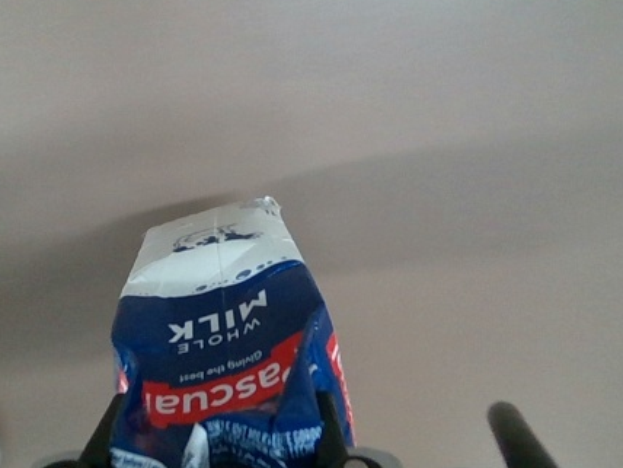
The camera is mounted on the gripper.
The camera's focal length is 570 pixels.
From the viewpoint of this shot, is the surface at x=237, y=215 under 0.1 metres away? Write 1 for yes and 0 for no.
0
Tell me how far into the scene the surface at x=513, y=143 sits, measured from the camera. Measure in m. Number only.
0.403
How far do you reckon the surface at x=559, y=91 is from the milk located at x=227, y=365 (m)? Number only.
0.348
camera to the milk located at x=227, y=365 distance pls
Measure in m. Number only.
0.131
